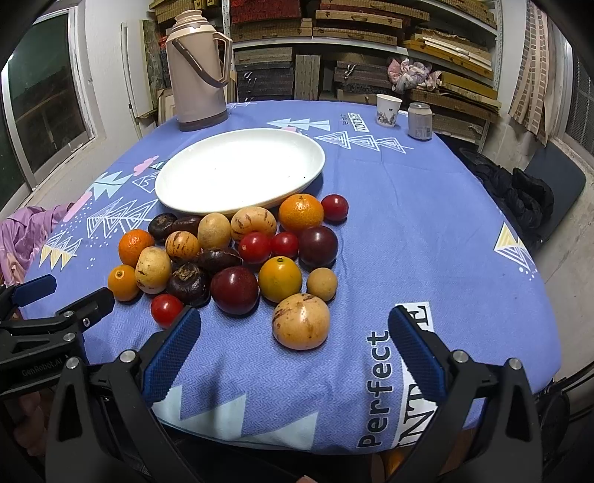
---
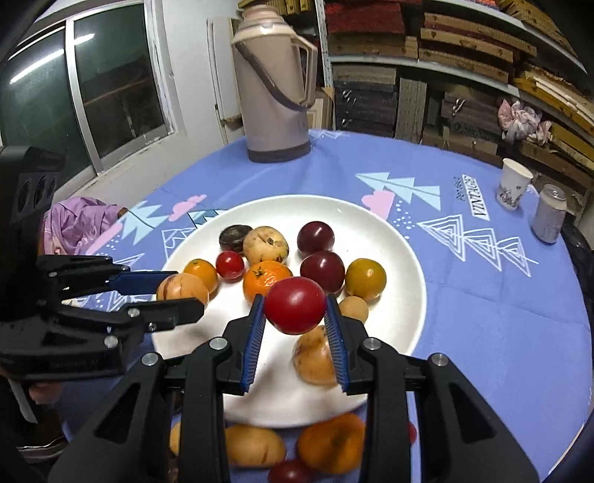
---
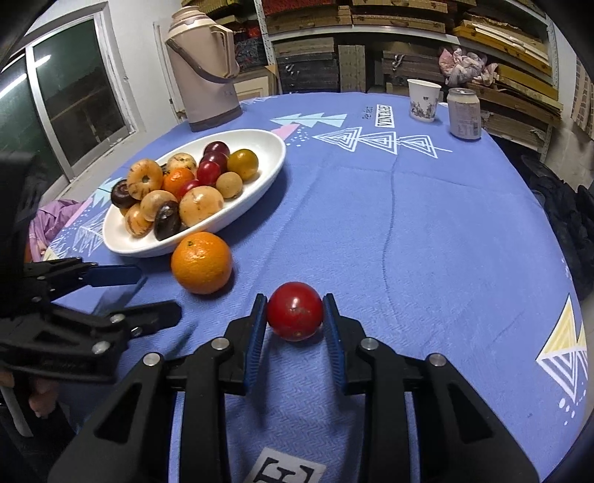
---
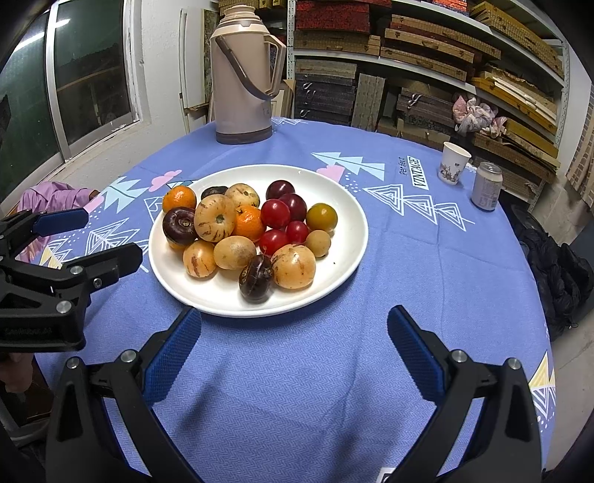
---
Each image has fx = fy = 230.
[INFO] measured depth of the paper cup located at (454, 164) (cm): 38.6
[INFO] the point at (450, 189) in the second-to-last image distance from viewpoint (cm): 20.5
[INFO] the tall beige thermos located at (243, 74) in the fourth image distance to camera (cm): 39.2
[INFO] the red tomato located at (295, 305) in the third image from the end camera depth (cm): 10.2
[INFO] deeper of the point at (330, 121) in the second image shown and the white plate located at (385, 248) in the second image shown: point at (330, 121) in the second image shown
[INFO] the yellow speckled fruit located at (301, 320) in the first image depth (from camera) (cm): 14.8
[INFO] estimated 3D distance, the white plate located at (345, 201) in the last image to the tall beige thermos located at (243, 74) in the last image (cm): 37.7
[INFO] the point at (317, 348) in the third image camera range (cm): 12.7
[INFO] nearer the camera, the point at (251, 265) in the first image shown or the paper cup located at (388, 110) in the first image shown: point at (251, 265) in the first image shown
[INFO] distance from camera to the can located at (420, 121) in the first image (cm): 43.2
